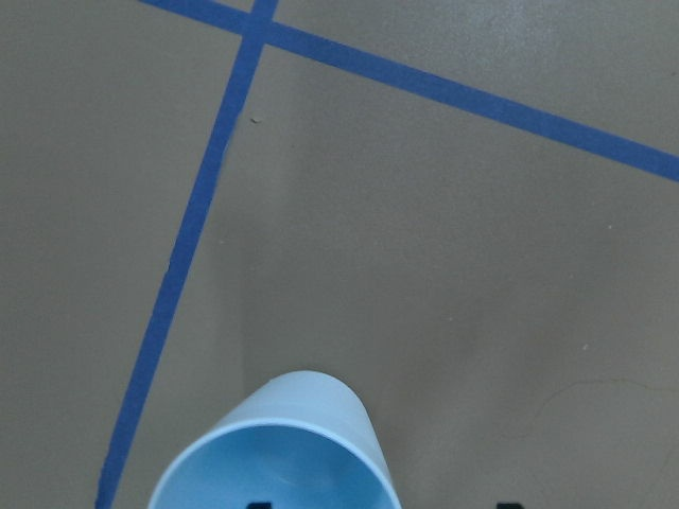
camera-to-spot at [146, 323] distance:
22.2 cm
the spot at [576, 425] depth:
21.7 cm
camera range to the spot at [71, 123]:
21.8 cm
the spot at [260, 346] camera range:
22.1 cm
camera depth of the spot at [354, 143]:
21.3 cm
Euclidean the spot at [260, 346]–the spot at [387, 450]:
7.4 cm
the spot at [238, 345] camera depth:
22.1 cm
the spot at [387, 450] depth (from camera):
22.1 cm
